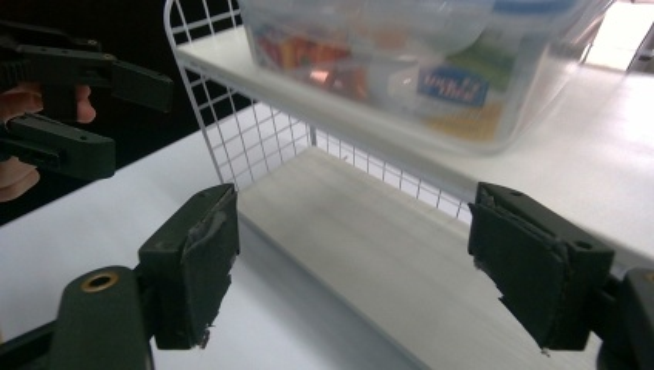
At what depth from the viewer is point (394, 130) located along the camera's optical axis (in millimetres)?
172

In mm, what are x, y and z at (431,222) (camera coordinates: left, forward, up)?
(-115, 367, -42)

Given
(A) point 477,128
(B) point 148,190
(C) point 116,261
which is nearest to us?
(A) point 477,128

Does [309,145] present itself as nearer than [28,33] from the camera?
No

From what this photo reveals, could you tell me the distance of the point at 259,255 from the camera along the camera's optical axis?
0.371m

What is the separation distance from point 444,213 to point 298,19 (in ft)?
0.897

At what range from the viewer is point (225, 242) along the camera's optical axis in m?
0.086

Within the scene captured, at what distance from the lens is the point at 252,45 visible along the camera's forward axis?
0.226 m

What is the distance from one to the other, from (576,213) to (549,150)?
4.0 cm

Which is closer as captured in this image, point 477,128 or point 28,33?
point 477,128

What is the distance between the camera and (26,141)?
0.157m

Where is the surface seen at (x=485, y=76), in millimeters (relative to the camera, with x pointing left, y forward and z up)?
(-62, 130, 42)

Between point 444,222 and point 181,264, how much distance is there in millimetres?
341

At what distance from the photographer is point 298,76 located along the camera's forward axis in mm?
208

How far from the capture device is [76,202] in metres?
0.464

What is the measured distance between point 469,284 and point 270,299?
19.0 centimetres

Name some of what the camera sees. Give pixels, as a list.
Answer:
- clear box (401, 62)

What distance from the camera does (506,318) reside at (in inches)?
11.12
